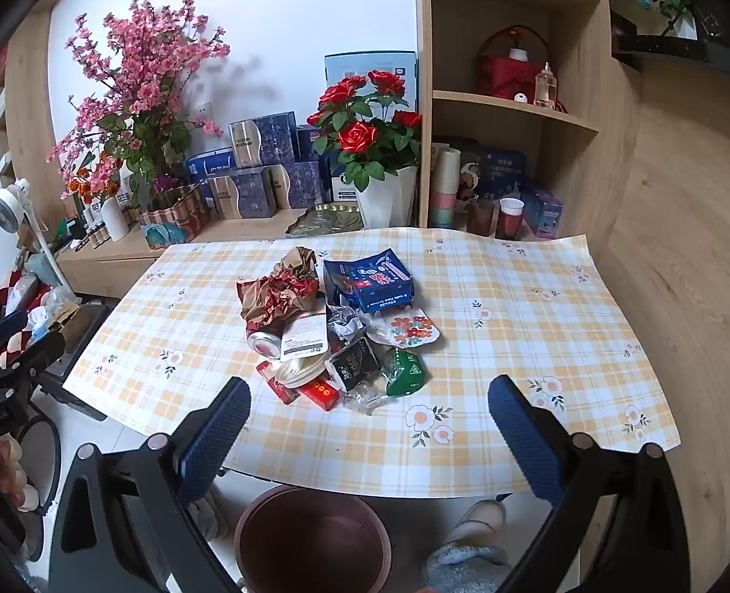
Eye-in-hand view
3D distance between the surface at (264, 388) and the surface at (183, 364): 6.8 inches
viewer distance to the surface at (559, 244): 25.8 inches
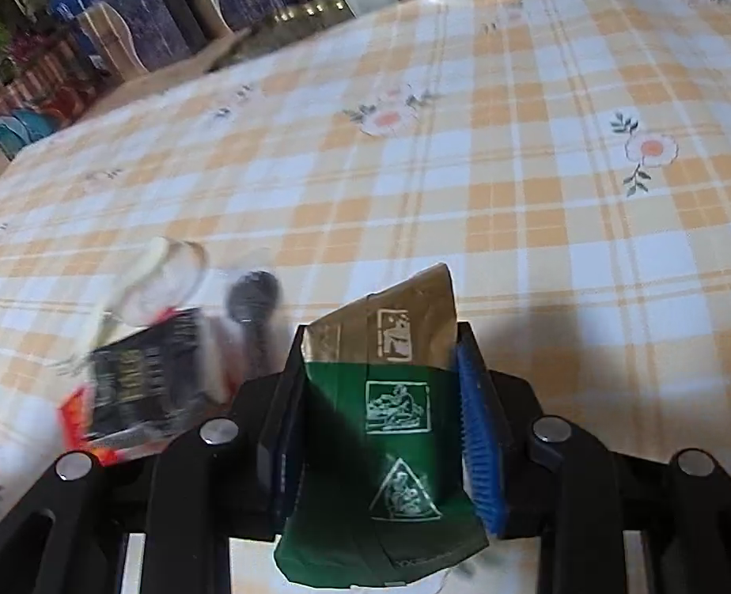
3D distance between the surface at (151, 248) and the surface at (550, 256): 9.7 inches
viewer distance to the surface at (550, 256): 8.1 inches
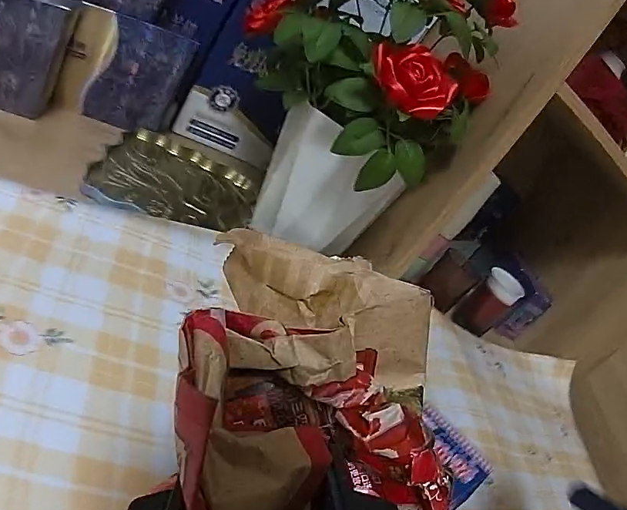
3D distance between the surface at (476, 289) and the surface at (618, 45): 21.3 inches
viewer distance to the surface at (518, 503): 17.8 inches
